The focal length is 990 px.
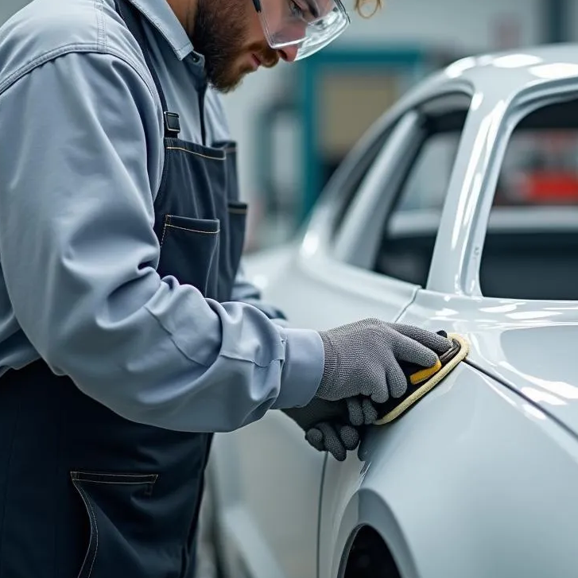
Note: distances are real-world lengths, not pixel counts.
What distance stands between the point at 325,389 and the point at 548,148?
9.35m

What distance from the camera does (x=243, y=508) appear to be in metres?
2.45

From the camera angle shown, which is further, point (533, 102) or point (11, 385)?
point (533, 102)

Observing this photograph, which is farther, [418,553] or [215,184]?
[215,184]

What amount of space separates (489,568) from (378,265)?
1.63m

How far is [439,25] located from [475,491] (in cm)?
1030

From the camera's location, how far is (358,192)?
2772 mm

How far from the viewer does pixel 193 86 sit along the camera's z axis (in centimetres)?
158

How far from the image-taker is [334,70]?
976 centimetres

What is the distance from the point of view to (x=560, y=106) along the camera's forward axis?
7.73 ft

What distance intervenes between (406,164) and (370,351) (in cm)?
121

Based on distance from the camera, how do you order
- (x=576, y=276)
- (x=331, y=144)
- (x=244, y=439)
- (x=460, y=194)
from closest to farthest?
1. (x=460, y=194)
2. (x=244, y=439)
3. (x=576, y=276)
4. (x=331, y=144)

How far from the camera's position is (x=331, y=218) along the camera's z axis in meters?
2.80

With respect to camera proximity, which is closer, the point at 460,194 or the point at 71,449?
the point at 71,449

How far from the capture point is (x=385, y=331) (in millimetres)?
1397

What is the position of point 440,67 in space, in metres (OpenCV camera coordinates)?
(1.53, -2.23, 9.81)

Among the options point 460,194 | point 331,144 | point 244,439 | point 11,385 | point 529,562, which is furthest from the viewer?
point 331,144

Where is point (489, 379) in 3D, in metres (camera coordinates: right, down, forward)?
(0.27, 0.12, 1.31)

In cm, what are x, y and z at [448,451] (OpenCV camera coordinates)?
(20, 21, 125)

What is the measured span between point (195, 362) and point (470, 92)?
0.94 meters

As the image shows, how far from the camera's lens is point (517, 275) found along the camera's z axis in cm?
333

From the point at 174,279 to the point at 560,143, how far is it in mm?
9508

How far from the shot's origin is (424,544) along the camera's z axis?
118 centimetres
